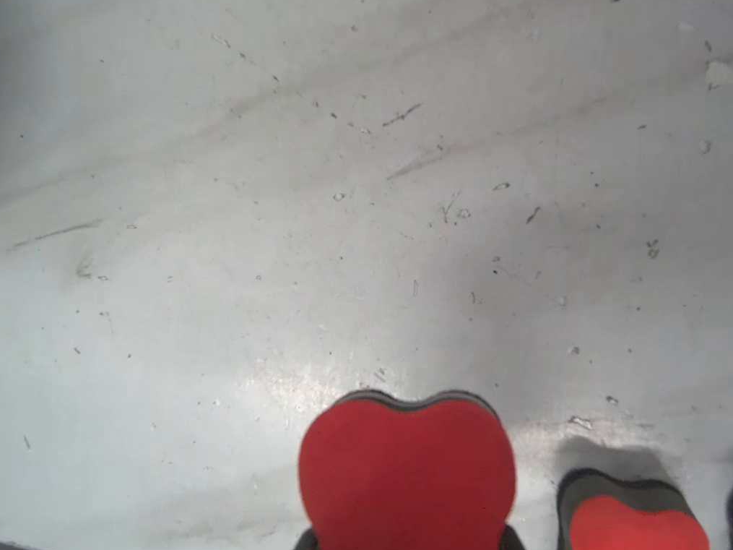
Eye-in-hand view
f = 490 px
The image puts the red eraser at pixel 407,479 at a depth of eight centimetres.
Looking through the camera, the marble table at pixel 411,143 is about fifteen centimetres away.
Relative to the camera, pixel 422,444 sits at a depth of eight centimetres.
Going straight from the marble table at pixel 411,143 to the red eraser at pixel 407,479 covers ten centimetres.
